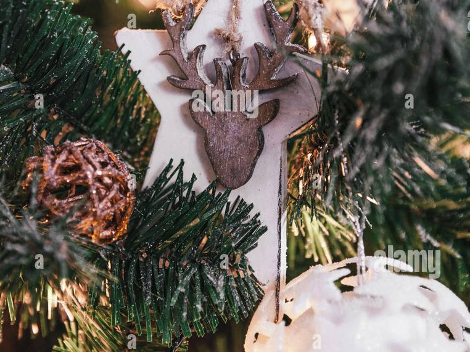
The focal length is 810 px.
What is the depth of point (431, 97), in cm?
20.9
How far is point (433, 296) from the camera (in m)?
0.249
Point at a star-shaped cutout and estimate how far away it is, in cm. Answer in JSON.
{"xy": [190, 135], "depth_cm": 29.0}
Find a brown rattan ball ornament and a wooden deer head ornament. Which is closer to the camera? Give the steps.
Brown rattan ball ornament: pixel (85, 187), depth ≈ 25.0 cm
Wooden deer head ornament: pixel (232, 94), depth ≈ 28.3 cm
Compare the depths: 25.0 < 28.3
Closer: brown rattan ball ornament
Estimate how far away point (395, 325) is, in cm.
24.0
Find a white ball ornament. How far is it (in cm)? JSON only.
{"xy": [363, 322], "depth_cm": 24.0}
